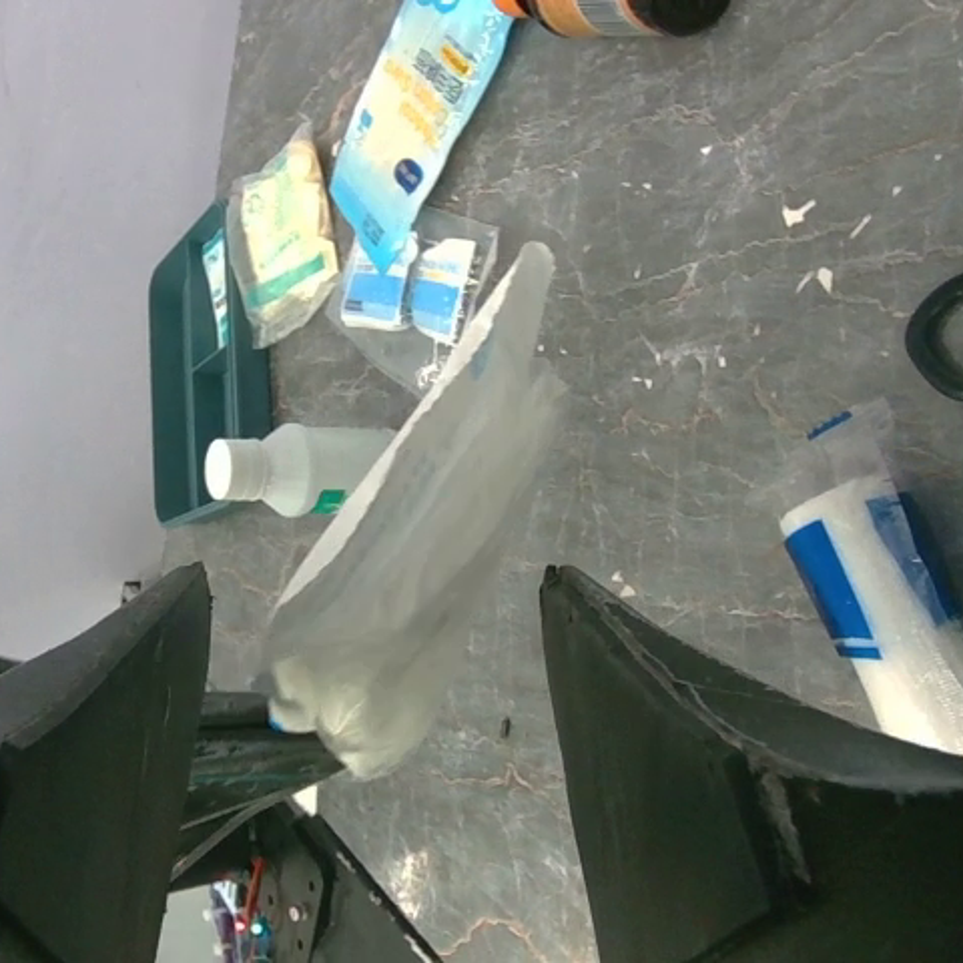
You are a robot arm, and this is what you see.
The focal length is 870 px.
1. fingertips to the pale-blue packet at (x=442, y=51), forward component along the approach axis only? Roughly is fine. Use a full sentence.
Counting only the direction the gripper points, the pale-blue packet at (x=442, y=51) is ahead of the jaw tips by 34 cm.
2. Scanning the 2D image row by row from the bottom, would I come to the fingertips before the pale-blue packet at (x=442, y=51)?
Yes.
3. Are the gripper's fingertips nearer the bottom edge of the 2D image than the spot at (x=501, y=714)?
No.
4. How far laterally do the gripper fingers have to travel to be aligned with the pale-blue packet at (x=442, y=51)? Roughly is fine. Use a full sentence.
The lateral offset of the pale-blue packet at (x=442, y=51) from the gripper fingertips is 3 cm right.
